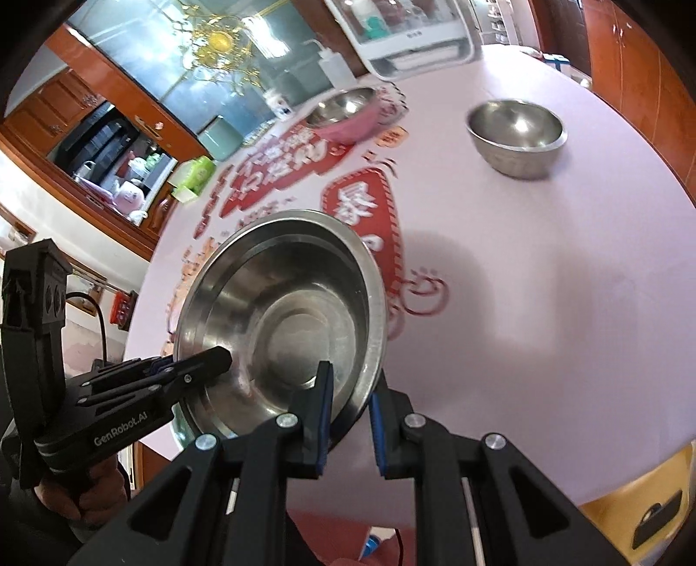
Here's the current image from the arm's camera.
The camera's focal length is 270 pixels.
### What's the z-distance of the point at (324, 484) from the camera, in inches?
Measured from the camera, the point at (324, 484) is 7.6in away.

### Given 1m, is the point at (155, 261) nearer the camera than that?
Yes

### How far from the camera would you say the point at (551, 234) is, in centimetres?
The depth of the point at (551, 234) is 18.6cm.

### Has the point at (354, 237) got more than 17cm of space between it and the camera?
No

